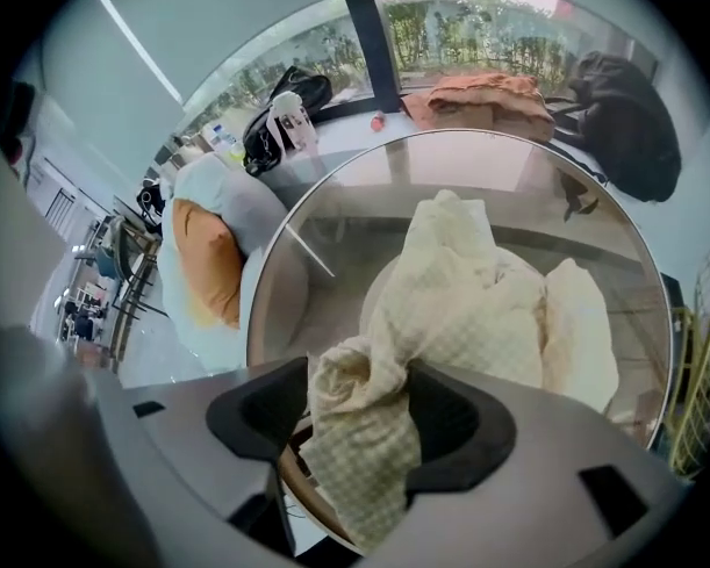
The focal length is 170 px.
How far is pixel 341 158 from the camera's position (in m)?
0.427

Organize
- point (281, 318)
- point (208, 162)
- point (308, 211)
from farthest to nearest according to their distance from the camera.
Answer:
point (208, 162) > point (308, 211) > point (281, 318)

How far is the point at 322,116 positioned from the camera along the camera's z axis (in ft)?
1.707

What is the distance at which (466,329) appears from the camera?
9.0cm

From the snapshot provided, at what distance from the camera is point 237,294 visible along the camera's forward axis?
0.480 m

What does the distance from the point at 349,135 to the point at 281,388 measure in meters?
0.609

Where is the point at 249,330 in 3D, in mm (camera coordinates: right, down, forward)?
(-126, 56, 190)

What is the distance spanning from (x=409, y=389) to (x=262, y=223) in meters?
0.492

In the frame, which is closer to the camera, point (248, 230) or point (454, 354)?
point (454, 354)

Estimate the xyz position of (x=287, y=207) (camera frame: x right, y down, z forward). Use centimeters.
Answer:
(-28.4, -32.0, 67.7)

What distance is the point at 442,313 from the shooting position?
9.8cm

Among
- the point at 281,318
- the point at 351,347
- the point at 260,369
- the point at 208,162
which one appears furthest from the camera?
the point at 208,162

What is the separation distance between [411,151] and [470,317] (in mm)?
304

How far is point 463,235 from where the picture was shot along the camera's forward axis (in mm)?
118

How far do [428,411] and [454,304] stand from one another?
0.061 meters

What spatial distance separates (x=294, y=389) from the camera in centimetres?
7.8

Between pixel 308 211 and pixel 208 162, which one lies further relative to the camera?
pixel 208 162

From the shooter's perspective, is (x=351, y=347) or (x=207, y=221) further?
(x=207, y=221)

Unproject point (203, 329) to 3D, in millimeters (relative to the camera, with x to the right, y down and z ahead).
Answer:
(-612, 189, 582)

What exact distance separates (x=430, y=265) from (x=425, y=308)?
28 mm

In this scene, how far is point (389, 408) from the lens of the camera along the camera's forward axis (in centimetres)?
8.9

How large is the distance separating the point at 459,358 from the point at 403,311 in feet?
0.138

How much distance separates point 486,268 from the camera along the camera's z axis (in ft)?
0.357
